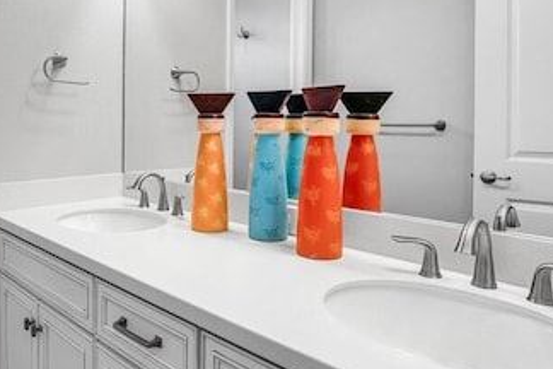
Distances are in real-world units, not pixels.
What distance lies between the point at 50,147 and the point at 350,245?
114 cm

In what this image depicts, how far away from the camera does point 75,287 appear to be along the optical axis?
46.7 inches

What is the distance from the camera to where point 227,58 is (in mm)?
1551

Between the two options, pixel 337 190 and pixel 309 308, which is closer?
pixel 309 308

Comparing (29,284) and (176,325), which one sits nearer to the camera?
(176,325)

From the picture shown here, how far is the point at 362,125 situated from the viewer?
1209 mm

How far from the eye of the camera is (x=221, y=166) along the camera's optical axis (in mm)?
1370

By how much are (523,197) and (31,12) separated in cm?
158

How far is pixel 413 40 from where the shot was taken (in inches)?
45.1

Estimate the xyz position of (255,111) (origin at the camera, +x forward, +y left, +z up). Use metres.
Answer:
(1.44, 0.07, 0.22)

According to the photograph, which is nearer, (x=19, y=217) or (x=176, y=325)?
(x=176, y=325)

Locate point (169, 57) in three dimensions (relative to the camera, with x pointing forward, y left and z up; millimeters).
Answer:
(1755, 415, 495)

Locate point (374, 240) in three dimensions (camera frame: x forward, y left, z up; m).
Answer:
(1.24, -0.23, -0.13)

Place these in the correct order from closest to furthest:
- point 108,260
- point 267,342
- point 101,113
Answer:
1. point 267,342
2. point 108,260
3. point 101,113

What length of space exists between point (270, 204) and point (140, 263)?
1.24ft

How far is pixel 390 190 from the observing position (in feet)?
4.03

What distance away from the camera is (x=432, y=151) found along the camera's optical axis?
1159 millimetres

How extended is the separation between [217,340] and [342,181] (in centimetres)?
56

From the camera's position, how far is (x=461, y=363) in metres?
0.97

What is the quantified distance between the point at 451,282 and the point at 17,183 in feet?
4.52

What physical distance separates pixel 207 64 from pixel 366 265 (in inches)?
35.2

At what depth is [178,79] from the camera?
5.69 ft

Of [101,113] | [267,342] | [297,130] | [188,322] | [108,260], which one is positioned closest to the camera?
[267,342]
